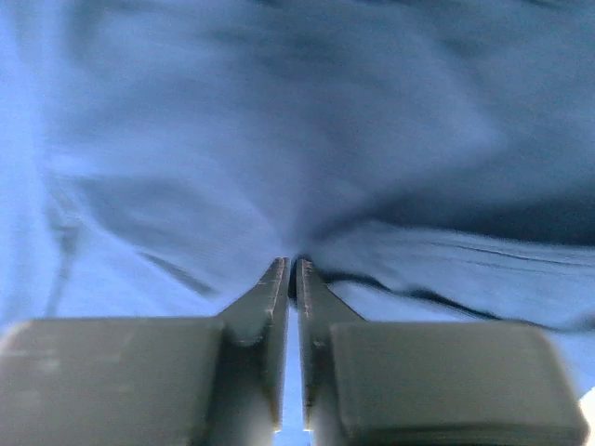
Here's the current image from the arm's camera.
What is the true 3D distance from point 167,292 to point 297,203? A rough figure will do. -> 125 millimetres
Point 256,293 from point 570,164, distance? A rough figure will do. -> 101 millimetres
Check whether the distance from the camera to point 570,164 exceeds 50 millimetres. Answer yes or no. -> yes
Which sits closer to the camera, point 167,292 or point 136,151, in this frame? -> point 136,151
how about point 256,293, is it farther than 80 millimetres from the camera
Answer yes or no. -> yes
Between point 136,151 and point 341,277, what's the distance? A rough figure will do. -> 112 millimetres
